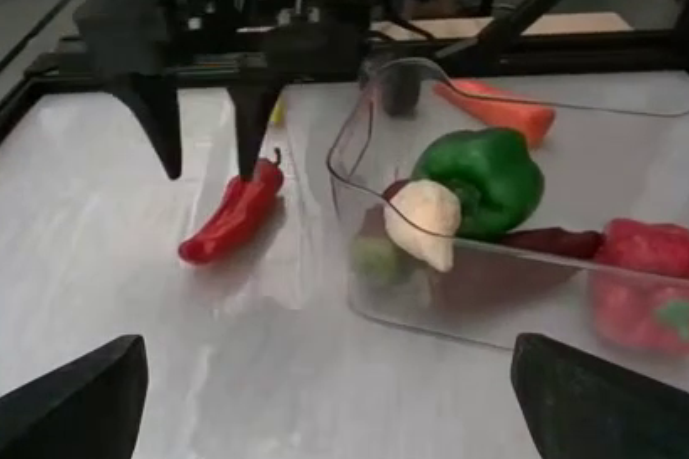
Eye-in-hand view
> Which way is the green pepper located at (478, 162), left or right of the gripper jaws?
right
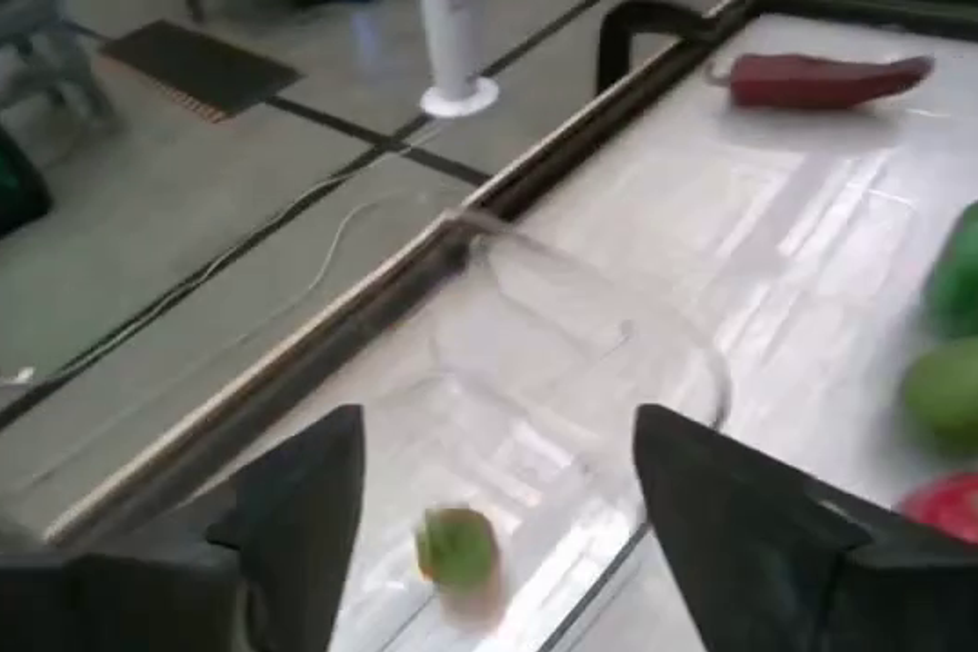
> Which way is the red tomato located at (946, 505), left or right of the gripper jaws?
right
